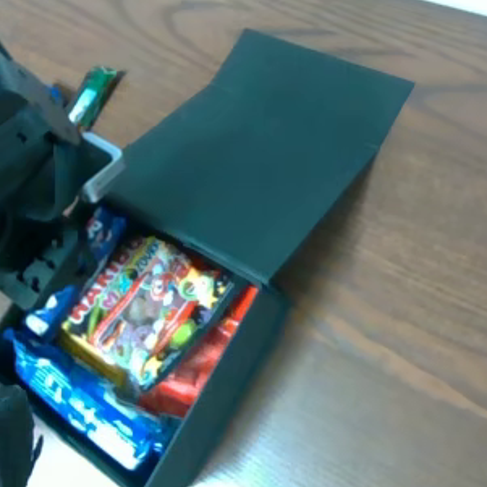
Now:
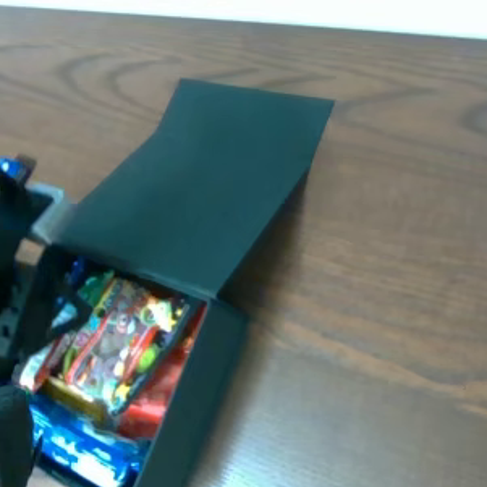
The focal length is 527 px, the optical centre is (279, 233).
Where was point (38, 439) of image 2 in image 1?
[55, 400]
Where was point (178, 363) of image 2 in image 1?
[214, 343]
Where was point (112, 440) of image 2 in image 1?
[134, 414]
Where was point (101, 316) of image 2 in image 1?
[133, 277]
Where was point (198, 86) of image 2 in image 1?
[265, 41]
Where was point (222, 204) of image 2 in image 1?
[280, 178]
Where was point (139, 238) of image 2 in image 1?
[187, 201]
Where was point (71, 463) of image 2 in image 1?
[89, 431]
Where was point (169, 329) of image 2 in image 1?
[208, 306]
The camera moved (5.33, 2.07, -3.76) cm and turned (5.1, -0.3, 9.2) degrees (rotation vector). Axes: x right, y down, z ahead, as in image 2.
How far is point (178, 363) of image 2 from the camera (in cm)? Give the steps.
Match in image 1: (214, 343)
Lens distortion: small
Corrected for the turn = (214, 343) rotated by (-5.1, 0.3, -9.2) degrees = (238, 402)
Disparity in x = 238 - 178 = 60 px
Pixels from centre = 238 - 279 = -41 px
Depth = (focal length × move right - pixels from centre × move ahead) / disparity = (527 × 5.33 - (-41) × (-3.76)) / 60 = (2808.91 - 154.16) / 60 = 2654.75 / 60 = 44.2 cm
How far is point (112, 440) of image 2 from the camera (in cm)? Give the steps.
Match in image 1: (134, 414)
Lens distortion: small
Corrected for the turn = (134, 414) rotated by (-5.1, 0.3, -9.2) degrees = (167, 490)
Disparity in x = 167 - 112 = 55 px
Pixels from centre = 167 - 279 = -112 px
Depth = (focal length × move right - pixels from centre × move ahead) / disparity = (527 × 5.33 - (-112) × (-3.76)) / 55 = (2808.91 - 421.12) / 55 = 2387.79 / 55 = 43.4 cm
